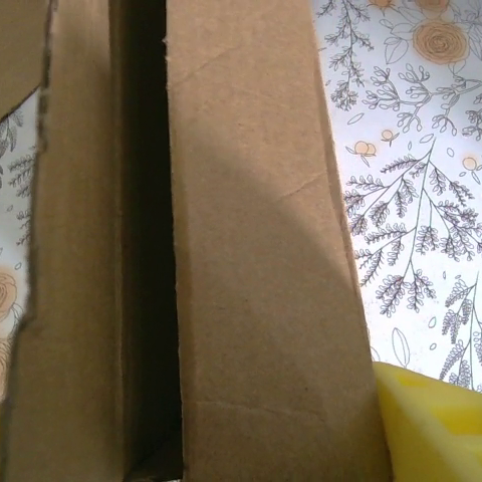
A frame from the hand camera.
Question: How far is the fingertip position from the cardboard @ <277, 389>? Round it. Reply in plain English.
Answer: I'd put it at 3 centimetres.

